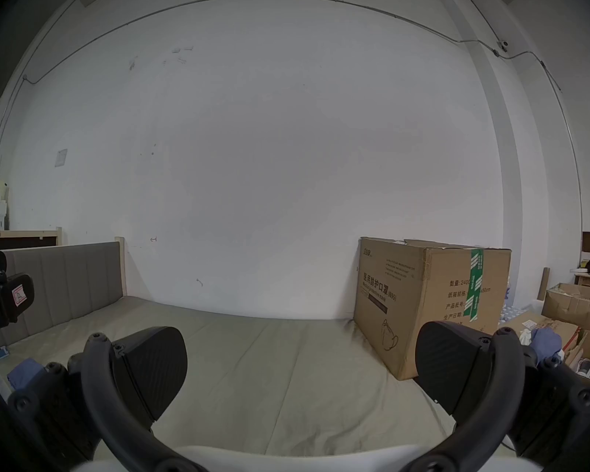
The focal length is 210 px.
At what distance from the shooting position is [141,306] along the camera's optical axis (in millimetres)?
997

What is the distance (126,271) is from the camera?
112.5 centimetres

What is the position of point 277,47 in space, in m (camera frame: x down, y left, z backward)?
(-1.350, 0.144, -1.098)

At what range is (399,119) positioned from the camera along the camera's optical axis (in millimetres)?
1147

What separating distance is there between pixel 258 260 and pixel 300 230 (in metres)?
0.289

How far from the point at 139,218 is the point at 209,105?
856 millimetres

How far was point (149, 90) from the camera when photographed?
1073 mm

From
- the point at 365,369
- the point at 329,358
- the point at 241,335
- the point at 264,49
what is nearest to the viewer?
the point at 365,369

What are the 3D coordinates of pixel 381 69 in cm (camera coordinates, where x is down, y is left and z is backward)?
(-121.8, -62.5, -112.0)

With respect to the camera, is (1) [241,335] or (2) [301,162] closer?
(1) [241,335]

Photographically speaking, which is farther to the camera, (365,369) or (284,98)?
(284,98)

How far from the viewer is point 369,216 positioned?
1.177 m

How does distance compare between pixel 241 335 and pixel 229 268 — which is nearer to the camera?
pixel 241 335

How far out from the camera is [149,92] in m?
1.074

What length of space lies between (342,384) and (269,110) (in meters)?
1.423

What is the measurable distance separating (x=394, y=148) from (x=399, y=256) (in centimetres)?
79.5

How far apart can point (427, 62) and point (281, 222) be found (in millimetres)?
1817

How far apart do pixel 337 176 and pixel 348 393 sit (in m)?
1.059

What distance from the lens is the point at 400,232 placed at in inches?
46.63

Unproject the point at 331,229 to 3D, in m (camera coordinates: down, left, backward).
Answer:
(-0.034, -0.206, -1.175)

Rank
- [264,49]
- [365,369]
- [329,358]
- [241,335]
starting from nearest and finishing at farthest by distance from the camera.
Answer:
1. [365,369]
2. [329,358]
3. [241,335]
4. [264,49]

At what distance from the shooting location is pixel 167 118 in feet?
3.597

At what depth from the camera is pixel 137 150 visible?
3.594 ft
